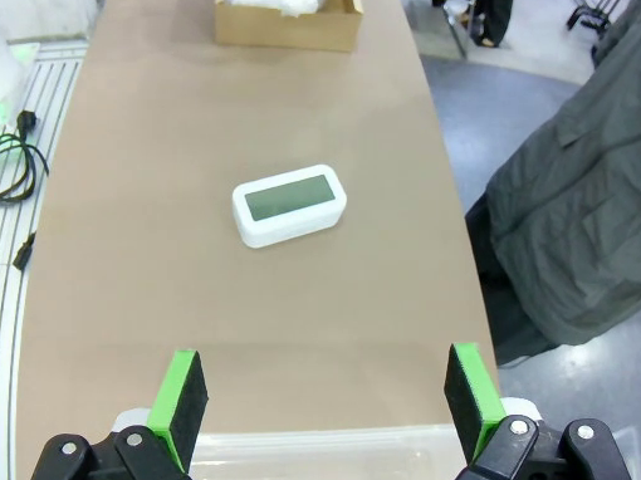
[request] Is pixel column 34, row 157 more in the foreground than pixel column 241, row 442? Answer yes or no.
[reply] no
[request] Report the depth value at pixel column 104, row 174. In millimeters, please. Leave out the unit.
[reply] 579
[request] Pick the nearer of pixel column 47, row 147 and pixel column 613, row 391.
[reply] pixel column 47, row 147
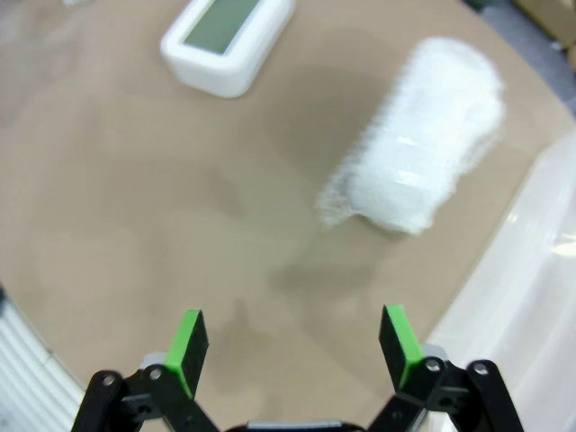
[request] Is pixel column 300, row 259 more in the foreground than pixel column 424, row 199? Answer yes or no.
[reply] no
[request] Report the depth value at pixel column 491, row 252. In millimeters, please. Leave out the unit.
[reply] 263
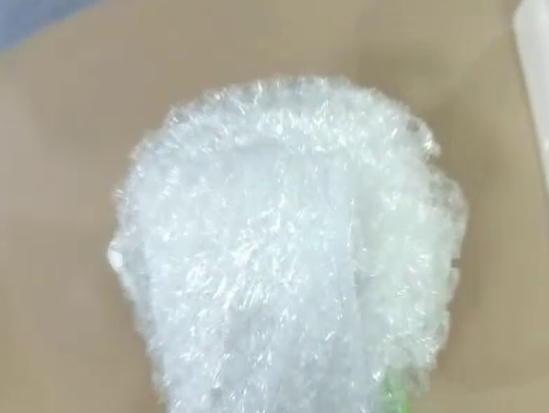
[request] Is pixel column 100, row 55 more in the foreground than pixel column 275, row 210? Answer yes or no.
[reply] no
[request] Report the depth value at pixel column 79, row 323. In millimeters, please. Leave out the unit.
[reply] 439
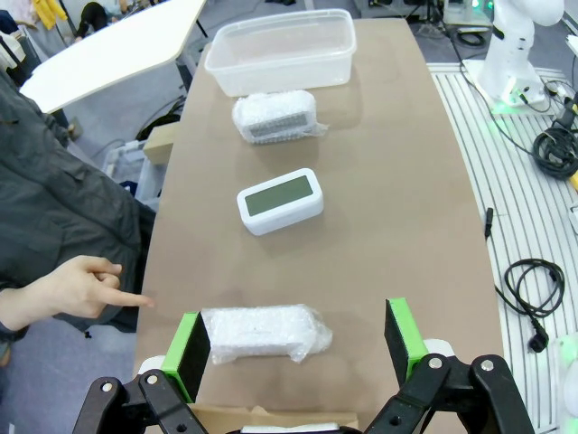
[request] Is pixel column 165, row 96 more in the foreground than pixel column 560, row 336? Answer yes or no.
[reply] no
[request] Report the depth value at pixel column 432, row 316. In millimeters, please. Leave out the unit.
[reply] 444
